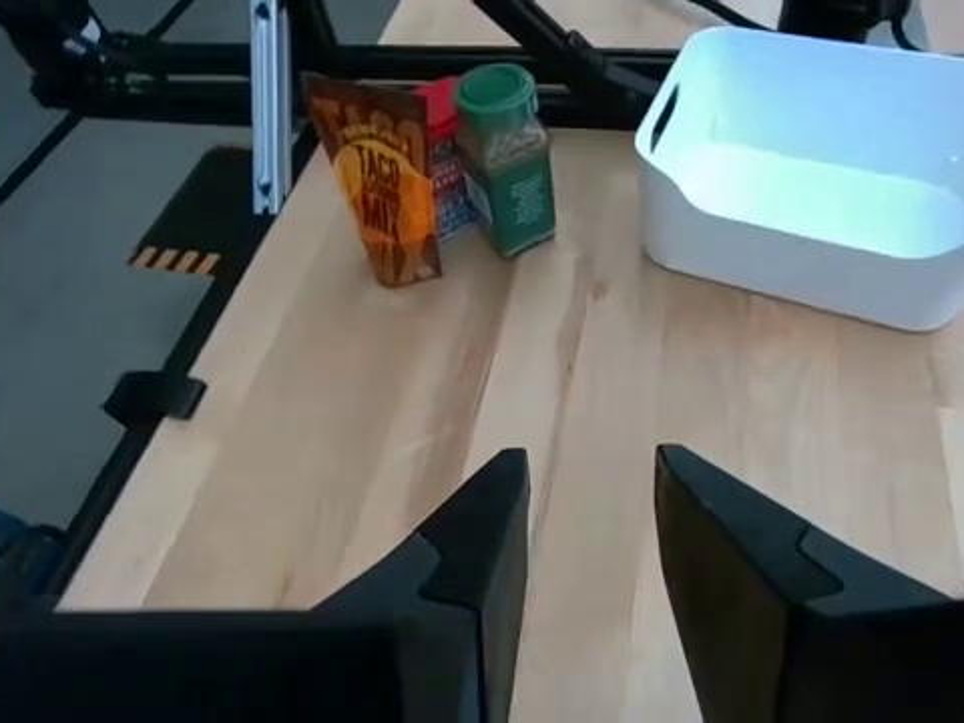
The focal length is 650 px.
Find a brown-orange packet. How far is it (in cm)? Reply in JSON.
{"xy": [384, 183], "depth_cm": 36.9}
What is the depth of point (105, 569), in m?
0.33
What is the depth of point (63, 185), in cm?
191.9
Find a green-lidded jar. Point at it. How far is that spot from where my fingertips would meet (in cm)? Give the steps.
Where the fingertips would meet: at (587, 473), depth: about 10.9 cm
Green-lidded jar: at (507, 161), depth: about 36.0 cm
Ahead = object depth - fingertip depth = 36.0 - 10.9 = 25.1 cm
Right of the fingertips: about -2.0 cm
Down from the fingertips: about -13.0 cm
Total distance = sqrt(ahead^2 + right^2 + down^2) = sqrt(25.1^2 + (-2.0)^2 + (-13.0)^2) = 28.3 cm
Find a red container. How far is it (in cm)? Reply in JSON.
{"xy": [452, 177], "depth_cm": 40.5}
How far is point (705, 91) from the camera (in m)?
0.42
